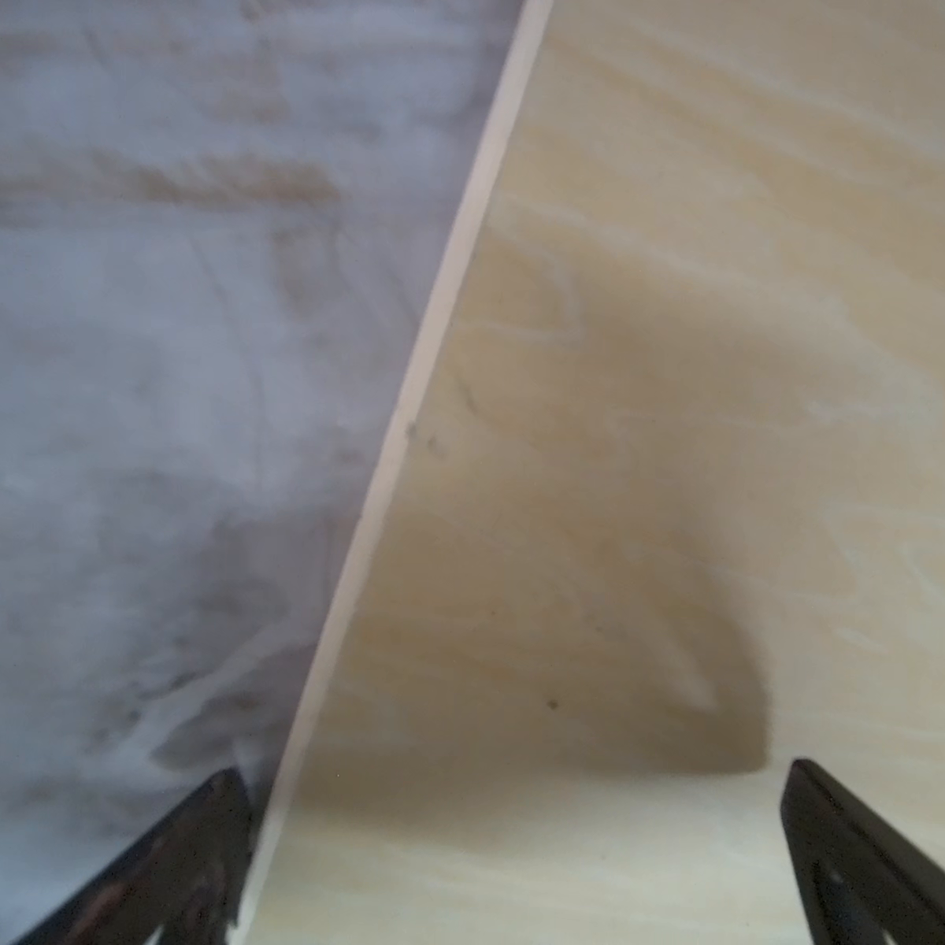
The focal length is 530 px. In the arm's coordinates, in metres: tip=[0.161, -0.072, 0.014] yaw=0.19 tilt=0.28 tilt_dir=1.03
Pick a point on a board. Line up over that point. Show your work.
Board: pixel (838, 328)
Spot straight below the gripper: (515, 766)
Gap right in the image ≈ 0.055 m
Gap up in the image ≈ 0.075 m
Image right, in the arm's axes = (cos(yaw), sin(yaw)) = (cos(0.19), sin(0.19)) = (0.982, 0.189)
Image up, in the arm's axes = (-sin(yaw), cos(yaw)) = (-0.189, 0.982)
Move = gap right · image right + gap up · image up = 0.055 · (0.982, 0.189) + 0.075 · (-0.189, 0.982) = (0.040, 0.084) m
New position = tip + move = (0.161, -0.072) + (0.040, 0.084) = (0.201, 0.012) m
Length of the move = √(0.040² + 0.084²) = 0.093 m
Lined up to begin with (within 0.02 m)? 0.093 ≥ 0.02, so no
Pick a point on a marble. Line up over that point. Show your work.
Marble: pixel (19, 411)
Spot straight below the gripper: (515, 766)
Gap right in the image ≈ -0.070 m
Gap up in the image ≈ 0.065 m
Image right, in the arm's axes = (cos(yaw), sin(yaw)) = (cos(0.19), sin(0.19)) = (0.982, 0.189)
Image up, in the arm's axes = (-sin(yaw), cos(yaw)) = (-0.189, 0.982)
Move = gap right · image right + gap up · image up = -0.070 · (0.982, 0.189) + 0.065 · (-0.189, 0.982) = (-0.081, 0.051) m
New position = tip + move = (0.161, -0.072) + (-0.081, 0.051) = (0.080, -0.021) m
Length of the move = √((-0.081)² + 0.051²) = 0.096 m
Lined up to begin with (within 0.02 m)? 0.096 ≥ 0.02, so no
